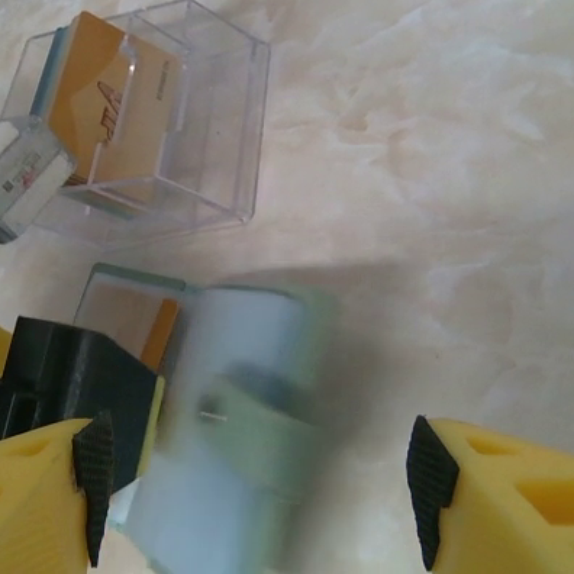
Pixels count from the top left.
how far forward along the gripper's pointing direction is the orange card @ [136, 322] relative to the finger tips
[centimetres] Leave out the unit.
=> 13
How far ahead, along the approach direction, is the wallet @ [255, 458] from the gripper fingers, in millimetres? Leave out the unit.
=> 62
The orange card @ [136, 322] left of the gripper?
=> Yes
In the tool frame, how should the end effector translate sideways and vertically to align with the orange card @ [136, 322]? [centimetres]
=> 5 to the left / 7 down
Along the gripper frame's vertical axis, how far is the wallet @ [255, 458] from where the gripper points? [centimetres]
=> 7 down
